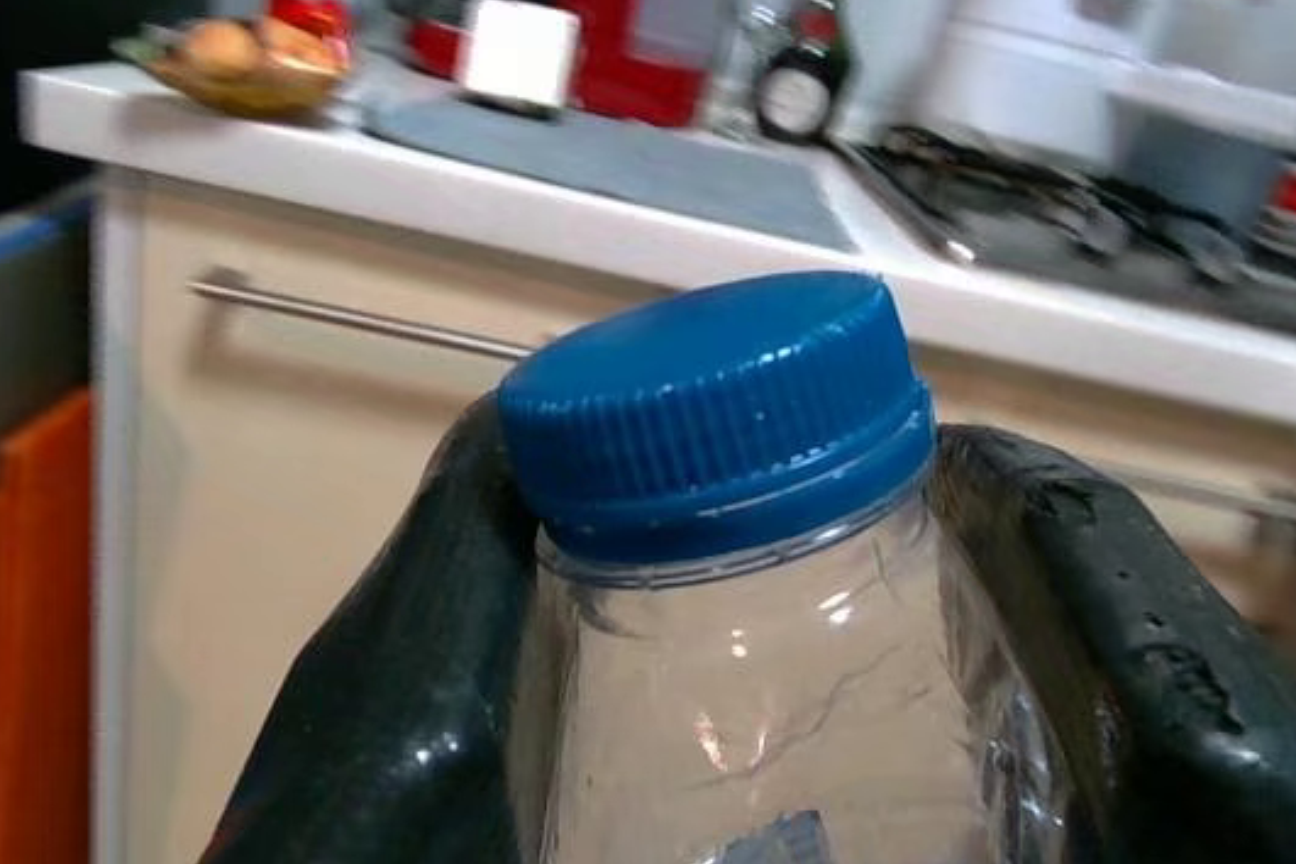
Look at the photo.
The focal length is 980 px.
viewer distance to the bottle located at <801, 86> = 90 cm.
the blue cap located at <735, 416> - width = 3 cm.
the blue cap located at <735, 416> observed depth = 6 cm.
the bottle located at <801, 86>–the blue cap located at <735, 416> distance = 87 cm.
